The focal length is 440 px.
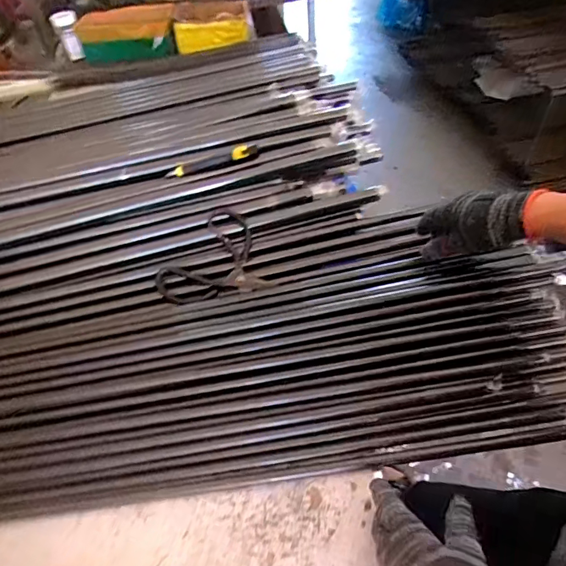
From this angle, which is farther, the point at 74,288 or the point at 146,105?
the point at 146,105

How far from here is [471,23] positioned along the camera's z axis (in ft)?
7.371

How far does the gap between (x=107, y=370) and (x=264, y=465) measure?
22.0 cm

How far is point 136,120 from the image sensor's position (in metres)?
0.854

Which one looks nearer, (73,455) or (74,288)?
(73,455)

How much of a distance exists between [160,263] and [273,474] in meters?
0.341

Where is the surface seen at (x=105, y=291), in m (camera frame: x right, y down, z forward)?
(-0.261, 0.012, 0.641)

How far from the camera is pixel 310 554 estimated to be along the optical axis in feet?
1.382

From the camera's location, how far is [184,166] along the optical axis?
28.12 inches

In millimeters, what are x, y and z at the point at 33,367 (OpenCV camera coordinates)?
(-308, 104, 538)

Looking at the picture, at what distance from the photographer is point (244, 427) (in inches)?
19.36

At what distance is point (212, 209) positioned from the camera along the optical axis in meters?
0.687

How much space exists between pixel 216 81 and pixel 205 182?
353 millimetres

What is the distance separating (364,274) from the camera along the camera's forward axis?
59.9cm

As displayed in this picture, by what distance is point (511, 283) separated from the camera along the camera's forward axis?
21.08 inches

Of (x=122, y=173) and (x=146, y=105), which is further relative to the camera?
(x=146, y=105)

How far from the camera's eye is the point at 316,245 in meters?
0.678

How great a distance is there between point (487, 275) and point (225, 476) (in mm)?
390

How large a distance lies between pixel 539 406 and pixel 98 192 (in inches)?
27.05

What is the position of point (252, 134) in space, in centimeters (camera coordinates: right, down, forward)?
(-5.3, -25.7, 75.4)

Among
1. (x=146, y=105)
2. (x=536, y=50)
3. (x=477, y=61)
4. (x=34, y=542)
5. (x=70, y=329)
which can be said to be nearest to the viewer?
(x=34, y=542)

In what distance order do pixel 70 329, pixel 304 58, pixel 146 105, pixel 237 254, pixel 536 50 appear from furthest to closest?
pixel 536 50 → pixel 304 58 → pixel 146 105 → pixel 237 254 → pixel 70 329

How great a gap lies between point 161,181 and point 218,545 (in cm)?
52.2
